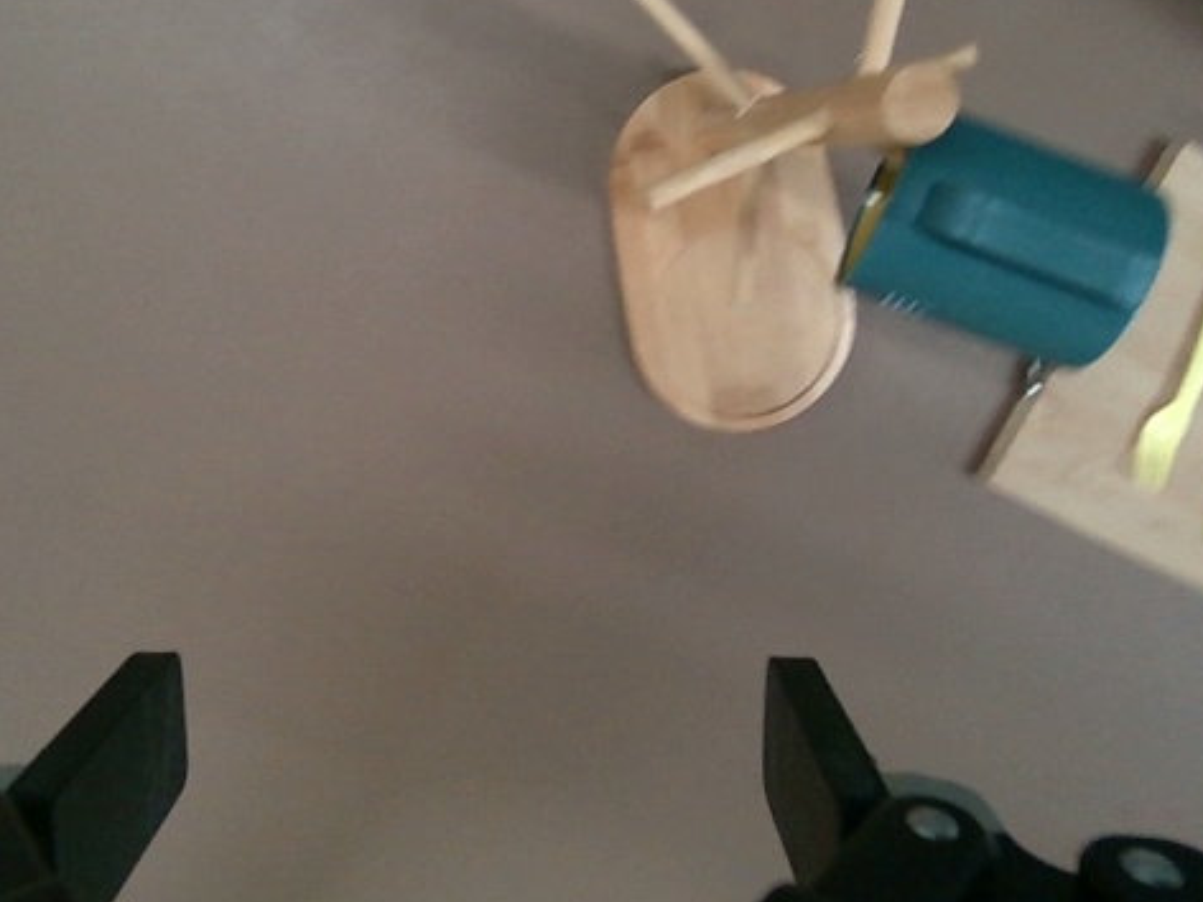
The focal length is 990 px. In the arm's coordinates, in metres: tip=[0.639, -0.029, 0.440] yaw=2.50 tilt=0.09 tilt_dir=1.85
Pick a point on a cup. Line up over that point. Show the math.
Cup: at (995, 235)
Where the gripper would land: (468, 342)
Gap right in the picture ≈ 0.189 m
Gap up in the picture ≈ 0.071 m
Picture right, in the arm's axes = (cos(yaw), sin(yaw)) = (cos(2.50), sin(2.50)) = (-0.801, 0.598)
Picture up, in the arm's axes = (-sin(yaw), cos(yaw)) = (-0.598, -0.801)
Move = gap right × picture right + gap up × picture up = 0.189 × (-0.801, 0.598) + 0.071 × (-0.598, -0.801) = (-0.194, 0.056) m
New position = tip + move = (0.639, -0.029) + (-0.194, 0.056) = (0.445, 0.027) m
Length of the move = √((-0.194)² + 0.056²) = 0.202 m
Already lined up (within 0.02 m)? 0.202 ≥ 0.02, so no
